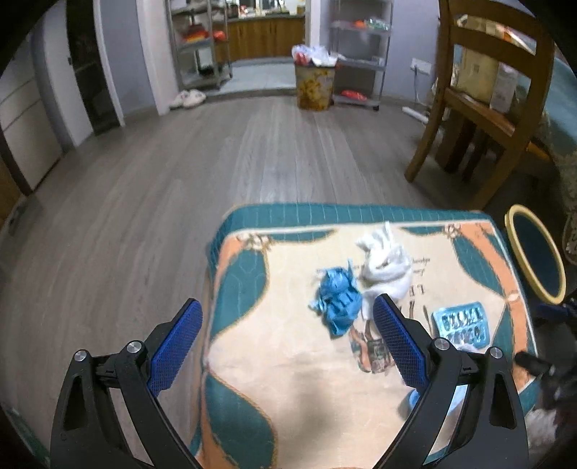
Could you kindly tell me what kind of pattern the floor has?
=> Wood-grain planks
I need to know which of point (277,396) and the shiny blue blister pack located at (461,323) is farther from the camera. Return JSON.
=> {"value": "shiny blue blister pack located at (461,323)"}
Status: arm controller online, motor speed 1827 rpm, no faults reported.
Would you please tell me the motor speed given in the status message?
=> 1827 rpm
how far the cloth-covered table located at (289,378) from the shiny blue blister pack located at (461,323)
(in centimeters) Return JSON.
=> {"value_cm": 22.5}
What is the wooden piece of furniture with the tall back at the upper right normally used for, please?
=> Sitting on
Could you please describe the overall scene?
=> This is an indoor room with a grey wood-look floor, where a cloth-covered surface in the foreground holds a few small items, some of them crumpled. A wooden chair stands to the right, and metal shelving racks are visible in the background. Dark gripper parts with blue pads show at the bottom edge.
